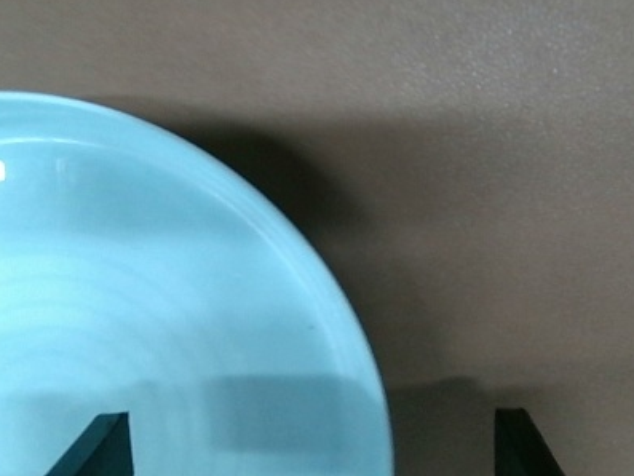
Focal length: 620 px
**Guess how far the point at (47, 66) is from the lens. Answer in a sentence.**
The camera sees the point at (47, 66) at a depth of 158 mm.

**Where along the depth axis is the pale blue plate at (80, 305), counting from the camera? Answer in a sentence.**
The estimated depth of the pale blue plate at (80, 305) from the camera is 165 mm.

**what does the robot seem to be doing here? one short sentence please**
it seems to be moving its gripper near the edge of a plate, maybe to pick it up.

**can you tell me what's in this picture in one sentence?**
a shiny light blue plate sits on a brownish surface, with shadows around it and two dark gripper fingertips at the bottom edge.

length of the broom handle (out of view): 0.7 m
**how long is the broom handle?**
0.7 m

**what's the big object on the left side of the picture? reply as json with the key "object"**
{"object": "plate"}

**If you stretched a string from the point at (152, 131) straight to the pale blue plate at (80, 305), how long would it be? Answer in a sentence.**
As the crow flies, the point at (152, 131) to the pale blue plate at (80, 305) is 54 mm.

